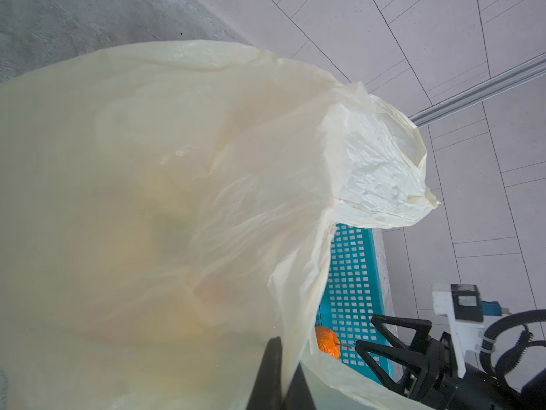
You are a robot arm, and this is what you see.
- What distance is the surface at x=336, y=271 from the camera at in cm? No need to be exact. Answer in JSON.
- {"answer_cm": 44}
- What's the camera depth reading for the surface at x=80, y=26 in cm? No need to be exact. Answer in JSON.
- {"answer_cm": 26}
- Which is at a greater distance from the camera, the surface at x=417, y=216 or the surface at x=422, y=42? Answer in JSON.
- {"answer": "surface at x=422, y=42"}
- Camera distance of the surface at x=89, y=40 in cm? No need to be exact. Answer in JSON.
- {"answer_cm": 27}
- How much farther off is the surface at x=531, y=19 than the surface at x=269, y=353 in cm? No need to be exact. Answer in JSON.
- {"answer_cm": 39}
- Next, the distance between the surface at x=80, y=26 and the surface at x=417, y=216. Use cm. No need to be exact. Answer in JSON.
- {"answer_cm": 38}
- Quick check: how far is the surface at x=336, y=271 from the surface at x=531, y=19 in cm? No need to be exact. Answer in JSON.
- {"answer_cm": 64}
